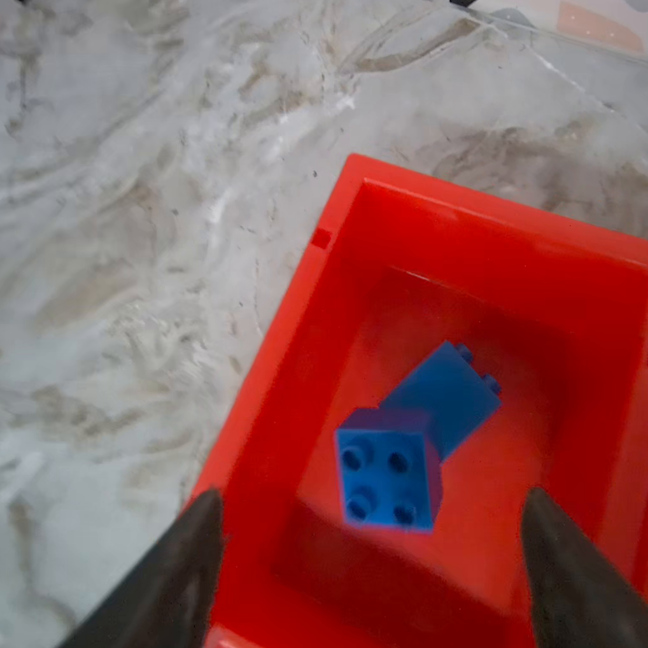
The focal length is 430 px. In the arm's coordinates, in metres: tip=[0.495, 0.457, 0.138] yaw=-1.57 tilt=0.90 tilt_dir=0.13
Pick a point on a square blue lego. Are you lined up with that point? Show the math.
Square blue lego: pixel (386, 477)
Going straight down, the gripper lands at: (391, 500)
Offset right in the picture: about -0.001 m
Offset up in the picture: about 0.006 m
Picture right, in the arm's axes = (cos(yaw), sin(yaw)) = (cos(-1.57), sin(-1.57)) = (0.001, -1.000)
Picture up, in the arm's axes = (-sin(yaw), cos(yaw)) = (1.000, 0.001)
Move = offset right * picture right + offset up * picture up = -0.001 * (0.001, -1.000) + 0.006 * (1.000, 0.001) = (0.006, 0.001) m
Target = tip + move = (0.495, 0.457) + (0.006, 0.001) = (0.501, 0.458) m
Distance to move = sqrt(0.006^2 + 0.001^2) = 0.006 m
Lined up (within 0.02 m)? 0.006 < 0.02, so yes
